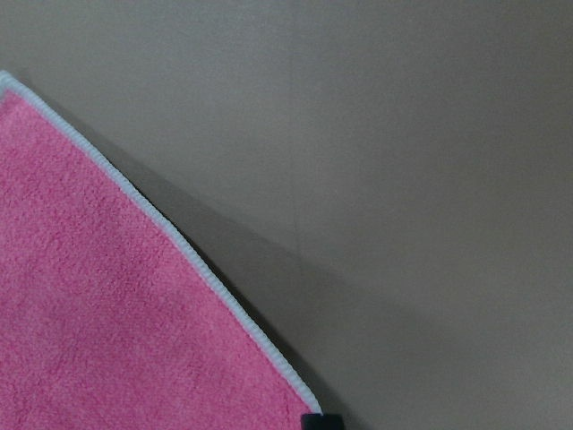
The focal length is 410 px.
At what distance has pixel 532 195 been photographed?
17.9 centimetres

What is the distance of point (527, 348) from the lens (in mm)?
182

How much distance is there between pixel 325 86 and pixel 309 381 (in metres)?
0.141

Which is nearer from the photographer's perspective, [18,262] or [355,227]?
[355,227]

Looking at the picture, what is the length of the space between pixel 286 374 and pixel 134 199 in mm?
112

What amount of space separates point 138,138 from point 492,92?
170 mm

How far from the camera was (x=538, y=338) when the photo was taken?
0.181 meters

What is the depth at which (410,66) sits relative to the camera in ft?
0.611

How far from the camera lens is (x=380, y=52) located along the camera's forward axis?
0.618 ft

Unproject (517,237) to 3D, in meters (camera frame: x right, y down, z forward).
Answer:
(0.101, 0.011, 0.181)

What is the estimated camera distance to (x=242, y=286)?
0.205 meters

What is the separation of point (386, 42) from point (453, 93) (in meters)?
0.038

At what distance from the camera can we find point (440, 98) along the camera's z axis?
18.4 centimetres

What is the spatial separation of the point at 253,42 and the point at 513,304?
16.9 centimetres

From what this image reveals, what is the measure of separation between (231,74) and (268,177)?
0.053m

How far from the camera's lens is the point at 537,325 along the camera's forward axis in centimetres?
18.1

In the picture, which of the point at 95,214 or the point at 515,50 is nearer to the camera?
the point at 515,50

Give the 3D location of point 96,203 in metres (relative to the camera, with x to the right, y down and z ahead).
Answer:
(-0.096, -0.005, 0.209)

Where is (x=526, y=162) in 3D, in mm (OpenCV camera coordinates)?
(104, -22, 179)

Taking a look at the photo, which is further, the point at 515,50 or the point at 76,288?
the point at 76,288

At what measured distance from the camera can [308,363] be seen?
0.657 ft
